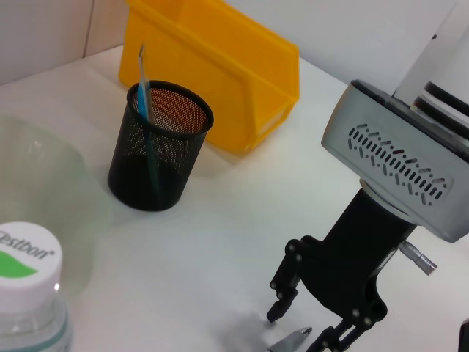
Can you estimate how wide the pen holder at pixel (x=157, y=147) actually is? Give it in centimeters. Roughly 7.5 cm.
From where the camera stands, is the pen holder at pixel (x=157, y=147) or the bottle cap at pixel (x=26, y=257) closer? Closer: the bottle cap
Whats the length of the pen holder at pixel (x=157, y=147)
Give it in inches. Around 5.1 in, longest side.
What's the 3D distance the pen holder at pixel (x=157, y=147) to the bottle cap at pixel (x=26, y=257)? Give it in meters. Estimated: 0.220 m.
